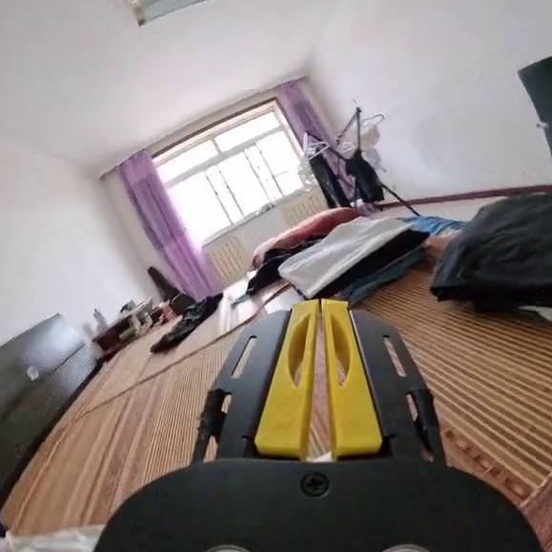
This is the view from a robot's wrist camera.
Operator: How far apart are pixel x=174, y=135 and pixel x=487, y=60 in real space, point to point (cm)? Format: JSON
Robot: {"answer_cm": 522.7}
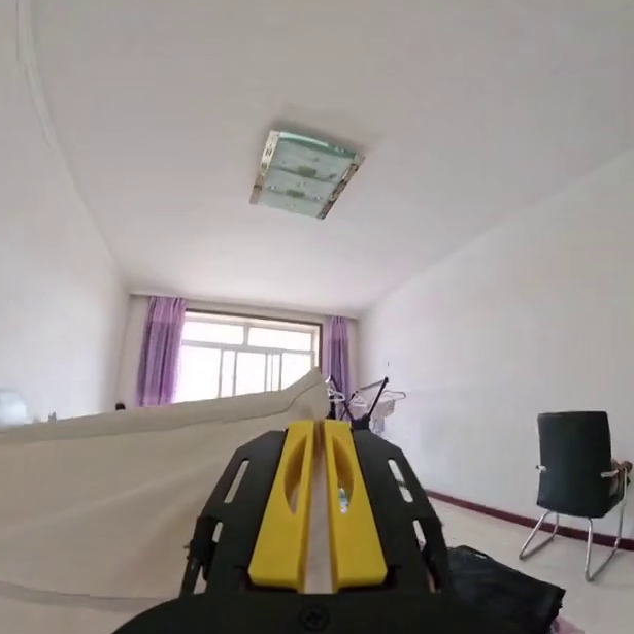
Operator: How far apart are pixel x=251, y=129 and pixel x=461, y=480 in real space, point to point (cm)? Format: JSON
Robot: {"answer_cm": 460.8}
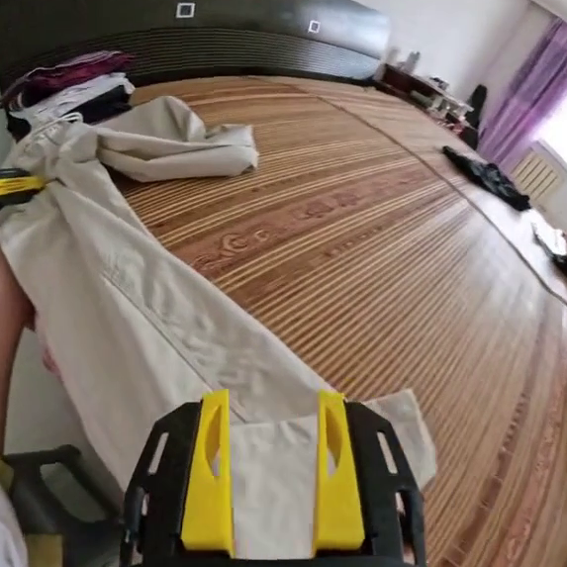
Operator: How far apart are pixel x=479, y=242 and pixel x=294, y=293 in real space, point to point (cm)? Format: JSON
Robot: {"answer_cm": 69.2}
